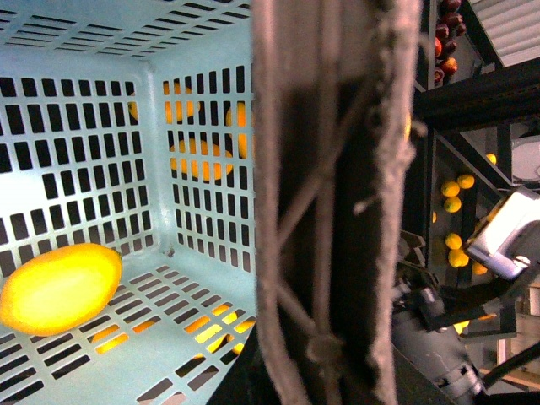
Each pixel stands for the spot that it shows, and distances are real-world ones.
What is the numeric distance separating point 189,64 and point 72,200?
0.509 ft

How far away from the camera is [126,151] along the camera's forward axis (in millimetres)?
322

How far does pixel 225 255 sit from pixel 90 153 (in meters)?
0.15

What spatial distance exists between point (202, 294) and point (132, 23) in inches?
8.86

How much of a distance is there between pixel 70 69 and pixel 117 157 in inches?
3.23

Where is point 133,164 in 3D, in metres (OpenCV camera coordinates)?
(-0.134, -0.041, 0.331)

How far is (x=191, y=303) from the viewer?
0.30m

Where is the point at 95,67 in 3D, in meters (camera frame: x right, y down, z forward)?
(-0.147, -0.117, 0.281)

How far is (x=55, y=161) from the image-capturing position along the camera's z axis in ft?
0.91

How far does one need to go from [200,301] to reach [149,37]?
218 mm

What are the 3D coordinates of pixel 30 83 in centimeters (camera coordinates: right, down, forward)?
(-18.5, -9.5, 25.8)

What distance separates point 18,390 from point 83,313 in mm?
60

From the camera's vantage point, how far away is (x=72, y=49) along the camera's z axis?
252 mm

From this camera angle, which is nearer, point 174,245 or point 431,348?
point 431,348

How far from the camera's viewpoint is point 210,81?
283 mm

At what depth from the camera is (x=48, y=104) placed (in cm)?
26.7

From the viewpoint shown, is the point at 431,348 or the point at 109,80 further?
the point at 109,80

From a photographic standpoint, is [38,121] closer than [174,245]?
Yes

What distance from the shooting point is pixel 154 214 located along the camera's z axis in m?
0.35

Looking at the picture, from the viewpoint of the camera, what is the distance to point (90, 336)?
0.859 ft

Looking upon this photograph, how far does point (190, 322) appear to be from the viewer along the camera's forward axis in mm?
278
